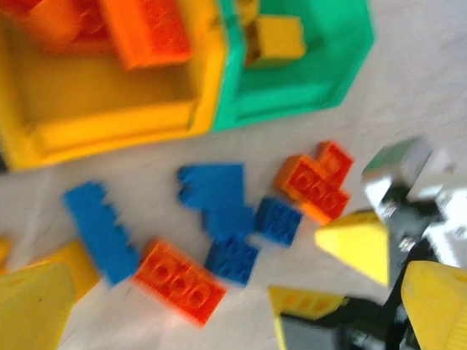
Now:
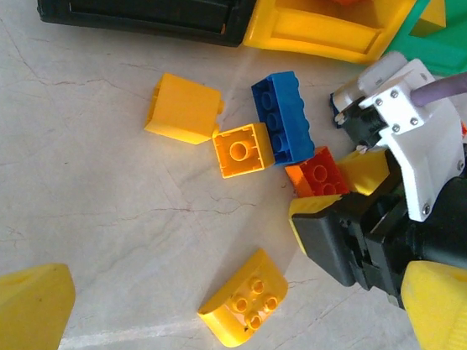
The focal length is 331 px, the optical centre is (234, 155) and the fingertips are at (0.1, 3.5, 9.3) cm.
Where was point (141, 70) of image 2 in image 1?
out of view
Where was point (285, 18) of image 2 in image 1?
[50, 133]
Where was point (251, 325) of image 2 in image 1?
out of view
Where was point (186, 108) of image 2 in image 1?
out of view
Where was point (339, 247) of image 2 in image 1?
out of view
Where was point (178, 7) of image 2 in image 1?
out of view
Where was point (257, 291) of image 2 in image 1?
out of view
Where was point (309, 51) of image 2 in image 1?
[112, 148]
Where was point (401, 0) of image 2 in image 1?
[204, 69]
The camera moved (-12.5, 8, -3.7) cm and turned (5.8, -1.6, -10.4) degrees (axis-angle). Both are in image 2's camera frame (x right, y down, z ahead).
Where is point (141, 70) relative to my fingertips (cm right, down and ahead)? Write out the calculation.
Same point in image 1: out of view, so can't triangulate
Depth by eye ≈ 22.3 cm
Right of the camera = (x - centre x) × depth / focal length = (141 - 234) × 22.3 / 331 = -6.3 cm
Down from the camera = (y - centre y) × depth / focal length = (70 - 155) × 22.3 / 331 = -5.7 cm
From the fingertips = (right, down, depth) - fingertips = (-6.3, -5.7, 22.3) - (0.1, 3.5, 9.3) = (-6.4, -9.2, 13.0) cm
Between the fingers? no
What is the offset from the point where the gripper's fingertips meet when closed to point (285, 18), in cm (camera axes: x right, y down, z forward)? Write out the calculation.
Same point in image 1: (50, 133)
Lens distortion: small
With the camera's turn undone = (50, 133) rotated by (-5.8, 1.6, 10.4) degrees = (67, 135)
Disparity in x = 67 - 285 = -218 px
Pixels from centre = 67 - 234 = -167 px
Depth = (focal length × move right - pixels from centre × move ahead) / disparity = (331 × (-12.5) - (-167) × (-3.7)) / (-218) = (-4137.5 - 617.9) / (-218) = -4755.4 / (-218) = 21.8 cm
Right of the camera = (x - centre x) × depth / focal length = (285 - 234) × 21.8 / 331 = 3.4 cm
Down from the camera = (y - centre y) × depth / focal length = (18 - 155) × 21.8 / 331 = -9.0 cm
From the fingertips = (right, down, depth) - fingertips = (3.4, -9.0, 21.8) - (0.1, 3.5, 9.3) = (3.3, -12.5, 12.5) cm
Between the fingers? no
